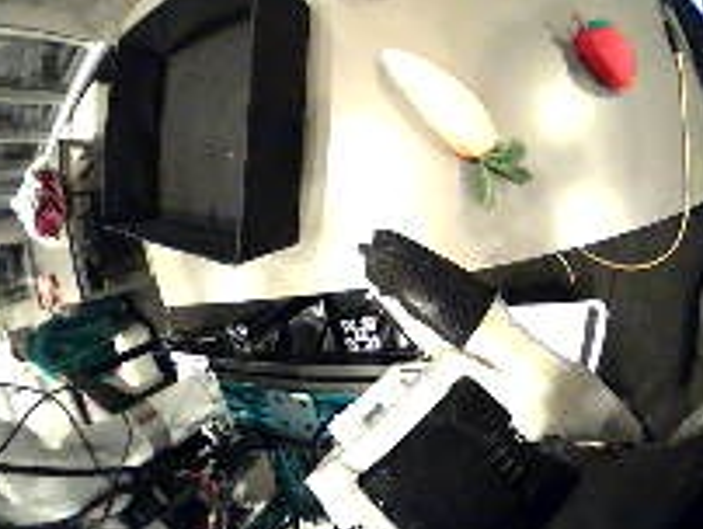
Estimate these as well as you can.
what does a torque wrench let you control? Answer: how tightly a fastener is turned
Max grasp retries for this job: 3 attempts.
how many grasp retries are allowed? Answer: Up to 3 attempts are allowed.
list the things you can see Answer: black open box, white radish-like vegetable, red strawberry-like item, light tabletop, cables, assorted clutter
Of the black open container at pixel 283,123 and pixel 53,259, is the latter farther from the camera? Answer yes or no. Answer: yes
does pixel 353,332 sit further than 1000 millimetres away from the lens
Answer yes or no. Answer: no
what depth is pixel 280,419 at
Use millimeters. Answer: 403
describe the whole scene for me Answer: A light tabletop holds a black open box, a white root vegetable with green leaves and a red strawberry-like item. Below the table edge there's a cluttered area with cables, dark and white equipment and some teal pieces. The lighting is bright, with glare on the tabletop.
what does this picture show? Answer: It shows a tabletop with a black open box and two produce-like items, with a jumble of equipment and cables beside it.
